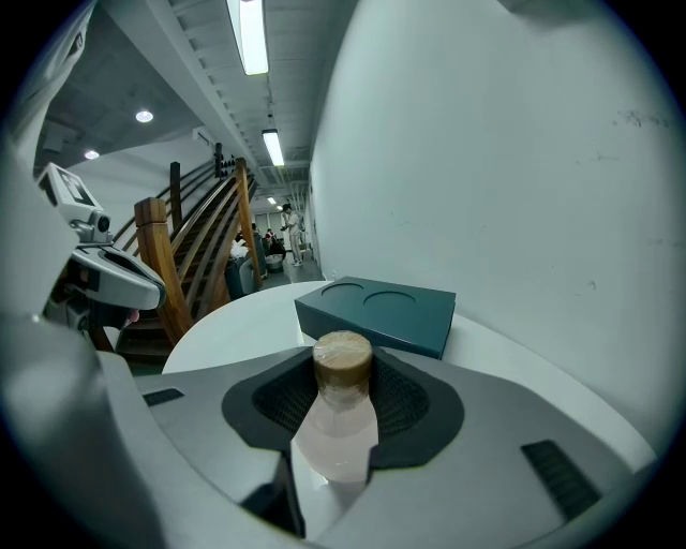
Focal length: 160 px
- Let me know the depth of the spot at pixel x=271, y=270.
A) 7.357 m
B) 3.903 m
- B
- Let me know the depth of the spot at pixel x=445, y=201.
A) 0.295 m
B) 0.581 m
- A
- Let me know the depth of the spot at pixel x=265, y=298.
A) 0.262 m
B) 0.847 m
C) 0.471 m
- C
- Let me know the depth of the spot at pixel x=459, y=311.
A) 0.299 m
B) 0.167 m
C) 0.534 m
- A
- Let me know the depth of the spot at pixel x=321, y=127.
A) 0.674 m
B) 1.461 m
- B
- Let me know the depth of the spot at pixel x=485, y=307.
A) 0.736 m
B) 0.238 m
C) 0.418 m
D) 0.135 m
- B
